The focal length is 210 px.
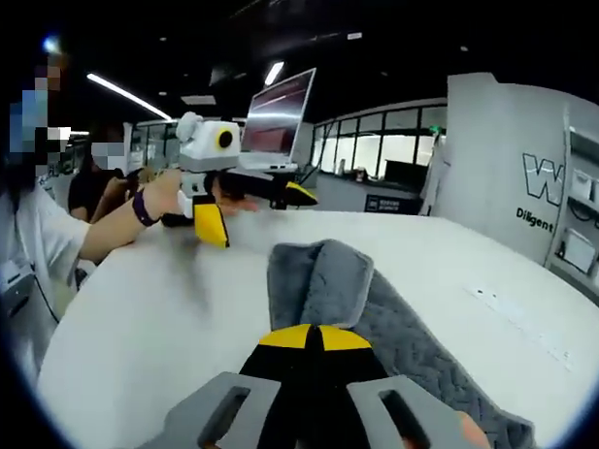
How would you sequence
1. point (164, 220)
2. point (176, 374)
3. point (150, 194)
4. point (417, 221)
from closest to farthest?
point (176, 374) < point (150, 194) < point (164, 220) < point (417, 221)

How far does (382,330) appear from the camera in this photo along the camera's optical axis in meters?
0.170

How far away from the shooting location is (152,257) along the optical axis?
25.4 cm

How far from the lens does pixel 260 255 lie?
30.9 cm

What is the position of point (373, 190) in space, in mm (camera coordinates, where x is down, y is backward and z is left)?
(-365, -2060, -777)

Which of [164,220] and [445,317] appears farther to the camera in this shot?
[164,220]

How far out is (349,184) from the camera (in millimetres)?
2300

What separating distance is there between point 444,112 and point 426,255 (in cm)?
355.5

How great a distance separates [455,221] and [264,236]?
2.522 metres

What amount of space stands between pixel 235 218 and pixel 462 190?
2536mm

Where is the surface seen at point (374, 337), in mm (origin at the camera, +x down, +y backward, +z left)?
(105, -161, -69)

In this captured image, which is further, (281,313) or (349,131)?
(349,131)

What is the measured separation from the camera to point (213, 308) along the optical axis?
182 mm

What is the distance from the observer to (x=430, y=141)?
2810 millimetres

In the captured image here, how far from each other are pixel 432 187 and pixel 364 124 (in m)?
3.235

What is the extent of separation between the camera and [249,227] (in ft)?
1.398

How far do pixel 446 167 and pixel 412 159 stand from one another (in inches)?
57.07

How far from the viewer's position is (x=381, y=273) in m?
0.287

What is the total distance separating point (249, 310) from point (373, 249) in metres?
0.271

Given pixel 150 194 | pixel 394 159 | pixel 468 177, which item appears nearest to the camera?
pixel 150 194

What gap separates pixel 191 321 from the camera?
0.521 ft

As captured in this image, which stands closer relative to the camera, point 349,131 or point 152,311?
point 152,311

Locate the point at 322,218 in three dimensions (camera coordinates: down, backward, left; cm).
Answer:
(-1.6, -55.5, -6.3)
